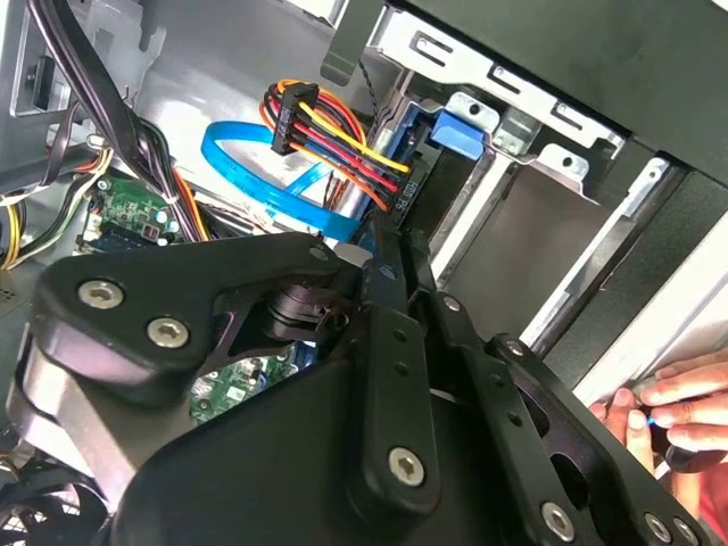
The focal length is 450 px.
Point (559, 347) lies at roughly 16.0 cm from the camera.
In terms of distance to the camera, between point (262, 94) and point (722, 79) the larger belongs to point (262, 94).
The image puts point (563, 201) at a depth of 21.1 cm.
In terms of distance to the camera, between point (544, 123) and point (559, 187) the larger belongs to point (559, 187).
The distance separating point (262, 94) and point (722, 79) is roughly 24.3 cm.
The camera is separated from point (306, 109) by 15.6 cm.
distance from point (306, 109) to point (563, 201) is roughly 12.8 cm
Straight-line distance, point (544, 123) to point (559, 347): 7.7 cm.
